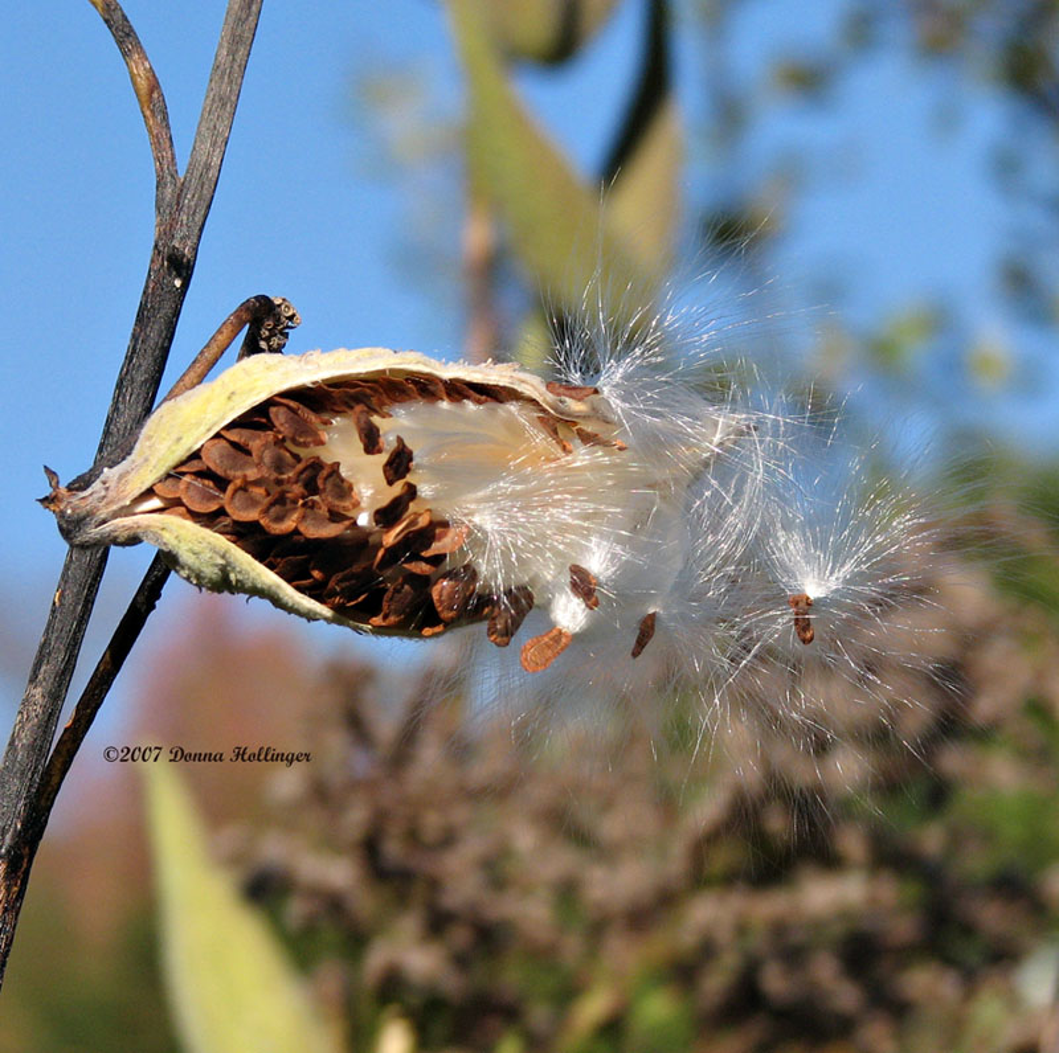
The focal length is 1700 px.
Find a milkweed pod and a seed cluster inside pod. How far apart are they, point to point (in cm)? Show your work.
Milkweed pod: pixel (388, 491), depth ≈ 25.6 cm
Seed cluster inside pod: pixel (364, 502), depth ≈ 25.3 cm
Difference across the image ≈ 0.4 cm
Depth difference = 25.6 - 25.3 = 0.3 cm
Straight-line distance = sqrt(difference across the image^2 + depth difference^2) = sqrt(0.4^2 + 0.3^2) = 0.5 cm
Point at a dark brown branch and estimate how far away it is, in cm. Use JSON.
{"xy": [150, 590], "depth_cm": 23.4}
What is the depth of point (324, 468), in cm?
24.7
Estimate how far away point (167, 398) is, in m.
0.23
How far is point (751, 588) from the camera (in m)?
0.30
